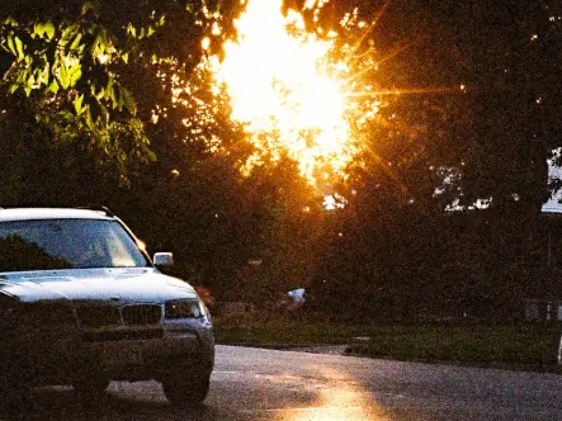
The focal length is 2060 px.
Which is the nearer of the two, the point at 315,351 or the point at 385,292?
the point at 315,351

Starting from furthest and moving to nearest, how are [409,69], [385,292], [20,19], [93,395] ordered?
[385,292] > [93,395] > [409,69] > [20,19]

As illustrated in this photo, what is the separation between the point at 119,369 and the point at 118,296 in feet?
2.35

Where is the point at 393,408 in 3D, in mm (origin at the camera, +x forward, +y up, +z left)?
(19801, -1911, -1087)

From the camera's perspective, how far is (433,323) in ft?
175

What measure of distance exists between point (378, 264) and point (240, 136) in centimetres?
517

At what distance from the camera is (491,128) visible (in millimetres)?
20972

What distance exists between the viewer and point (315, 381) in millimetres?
24596

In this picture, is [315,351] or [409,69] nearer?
[409,69]

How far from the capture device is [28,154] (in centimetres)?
2798

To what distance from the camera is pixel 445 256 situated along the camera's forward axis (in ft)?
187

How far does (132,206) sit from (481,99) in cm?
3587

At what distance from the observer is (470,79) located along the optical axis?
15910 millimetres

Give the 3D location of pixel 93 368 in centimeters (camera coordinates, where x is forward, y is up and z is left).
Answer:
(1877, -144, 171)

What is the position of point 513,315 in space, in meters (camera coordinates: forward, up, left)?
(59.12, -3.01, -6.67)

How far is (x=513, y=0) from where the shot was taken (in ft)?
37.8

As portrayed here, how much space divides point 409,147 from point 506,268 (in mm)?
6484

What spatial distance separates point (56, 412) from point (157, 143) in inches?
1395

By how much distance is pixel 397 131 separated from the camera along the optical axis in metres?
47.5

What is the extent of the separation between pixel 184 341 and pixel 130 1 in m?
9.04

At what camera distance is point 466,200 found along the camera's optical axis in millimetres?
53924

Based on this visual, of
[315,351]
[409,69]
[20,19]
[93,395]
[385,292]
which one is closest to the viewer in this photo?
[20,19]
